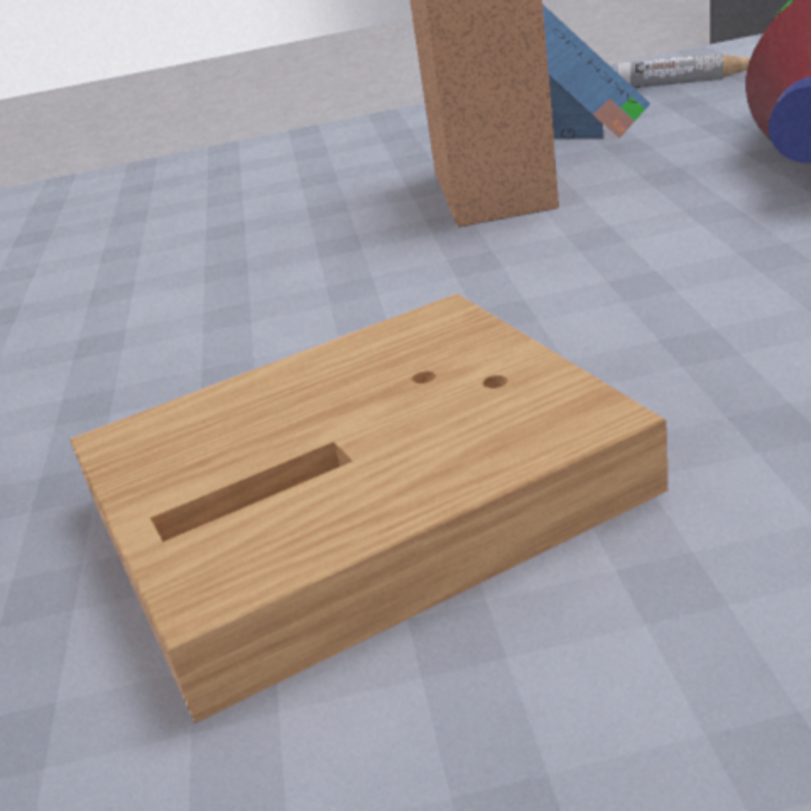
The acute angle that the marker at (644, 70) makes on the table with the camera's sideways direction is 14 deg.
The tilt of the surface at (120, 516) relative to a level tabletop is 0 deg.
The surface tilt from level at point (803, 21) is 35 deg.
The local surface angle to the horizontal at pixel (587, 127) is 90 deg.
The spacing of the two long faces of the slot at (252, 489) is 1.2 cm.
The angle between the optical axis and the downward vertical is 59 deg.
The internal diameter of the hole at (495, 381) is 0.7 cm.
